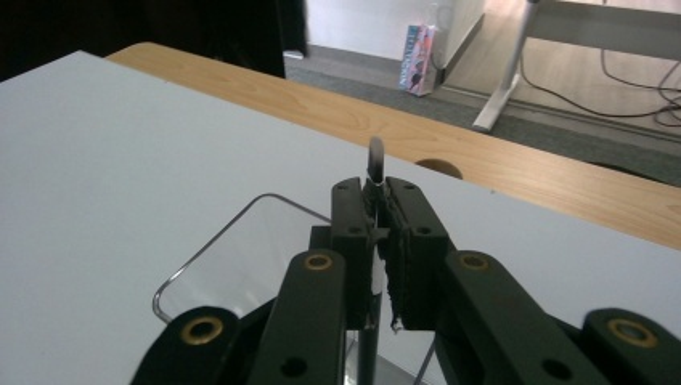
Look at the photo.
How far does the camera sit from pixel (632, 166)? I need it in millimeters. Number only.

1232

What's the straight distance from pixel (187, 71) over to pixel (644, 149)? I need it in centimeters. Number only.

156.3

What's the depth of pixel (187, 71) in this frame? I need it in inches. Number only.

19.6

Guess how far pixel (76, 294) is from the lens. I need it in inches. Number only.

9.1

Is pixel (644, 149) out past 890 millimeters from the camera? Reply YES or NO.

YES

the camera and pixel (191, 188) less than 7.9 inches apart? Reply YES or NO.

NO

